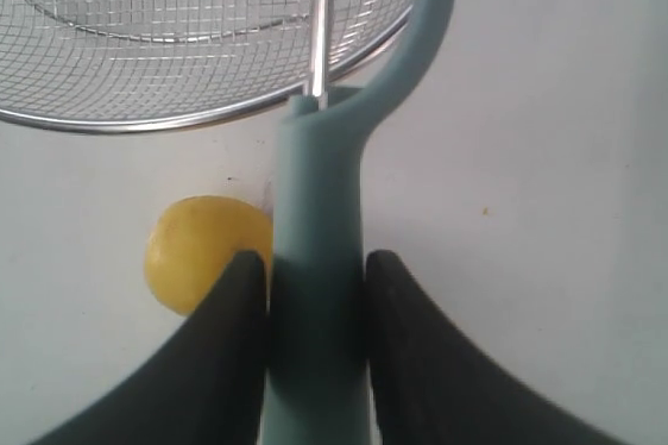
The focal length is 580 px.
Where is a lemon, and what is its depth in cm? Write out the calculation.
Pixel: (199, 233)
Edge pixels: (146, 277), (263, 213)
Size in pixels = sqrt((263 - 146)^2 + (277 - 213)^2) = 133 px
Actual size: about 6.0 cm
Distance from the camera = focal length * actual size / size in pixels = 580 * 6.0 / 133 = 26.2 cm
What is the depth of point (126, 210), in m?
0.317
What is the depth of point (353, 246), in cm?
11.0
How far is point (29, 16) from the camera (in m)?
0.323
